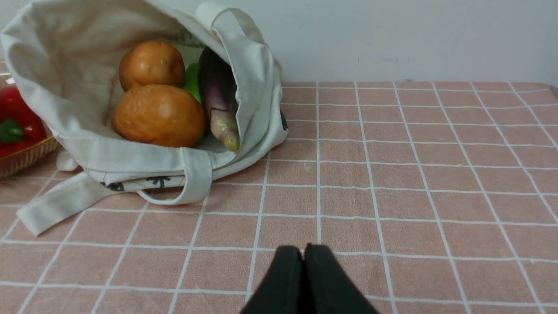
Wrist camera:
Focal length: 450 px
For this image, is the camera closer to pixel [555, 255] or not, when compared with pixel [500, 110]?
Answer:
Yes
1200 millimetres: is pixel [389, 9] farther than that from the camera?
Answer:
No
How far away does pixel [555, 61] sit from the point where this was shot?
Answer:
566 millimetres
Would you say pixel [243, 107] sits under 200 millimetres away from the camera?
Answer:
No
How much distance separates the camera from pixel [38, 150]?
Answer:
405 millimetres
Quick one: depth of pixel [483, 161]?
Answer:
436 millimetres
